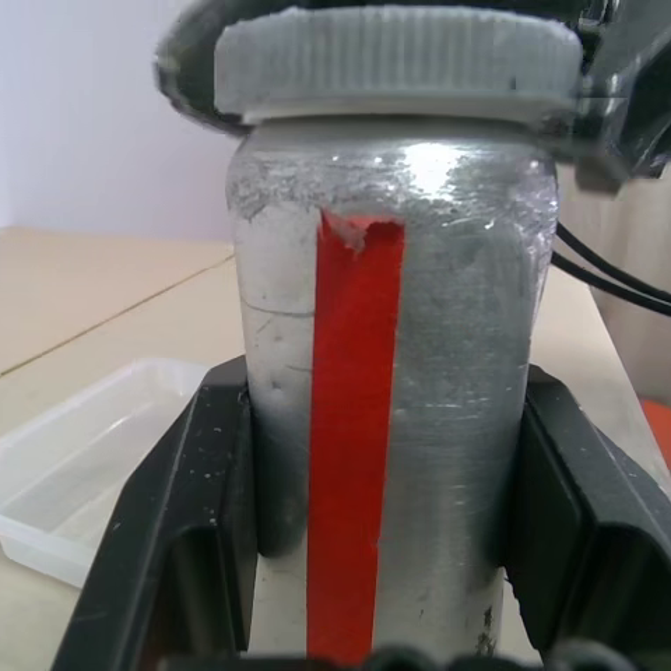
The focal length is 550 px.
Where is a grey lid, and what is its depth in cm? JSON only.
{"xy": [449, 62], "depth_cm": 5.6}
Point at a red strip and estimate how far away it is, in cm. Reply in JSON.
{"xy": [359, 250], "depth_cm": 6.0}
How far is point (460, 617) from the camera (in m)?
0.078
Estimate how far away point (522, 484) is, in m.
0.074
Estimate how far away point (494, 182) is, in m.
0.060
